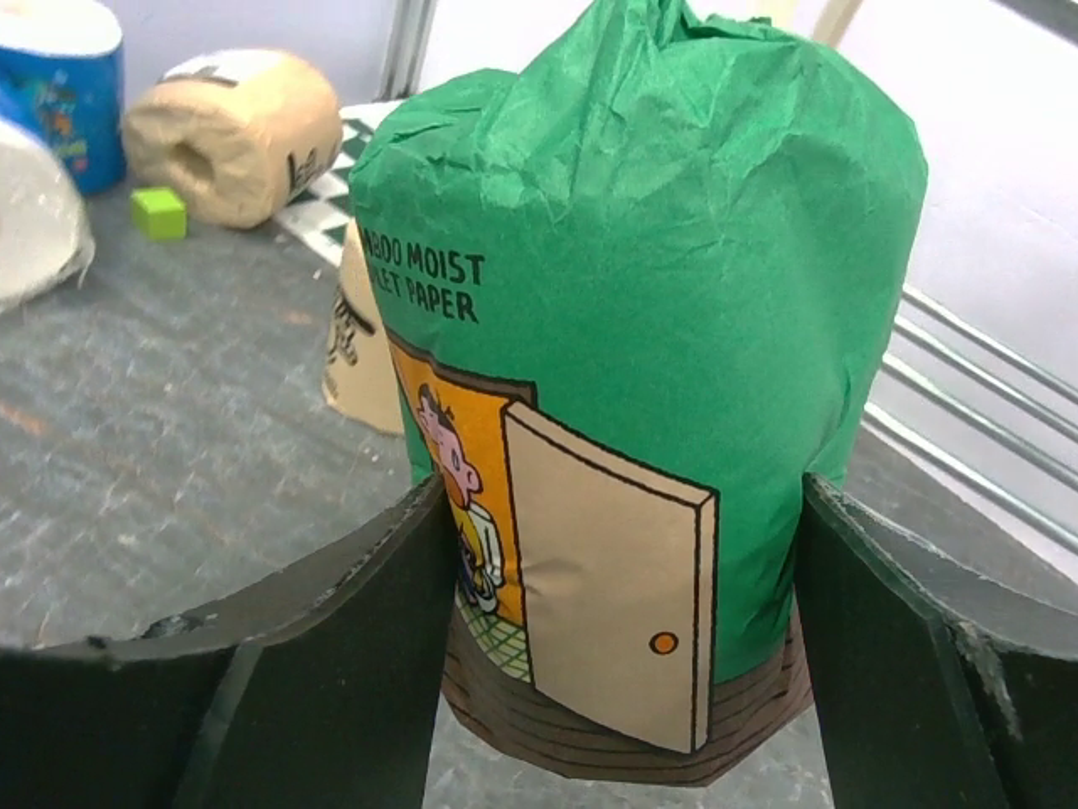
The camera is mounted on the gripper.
Would the labelled tan roll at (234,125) be in the half of this photo touching the neighbouring image if the neighbour went on the right?
=> no
Were the photo reflected across its horizontal midline, where would the labelled tan roll end up, left or right?
=> left
If the camera pans right, does the small green block at (159,209) leave the frame later or earlier than whatever is at the centre right now?
=> earlier
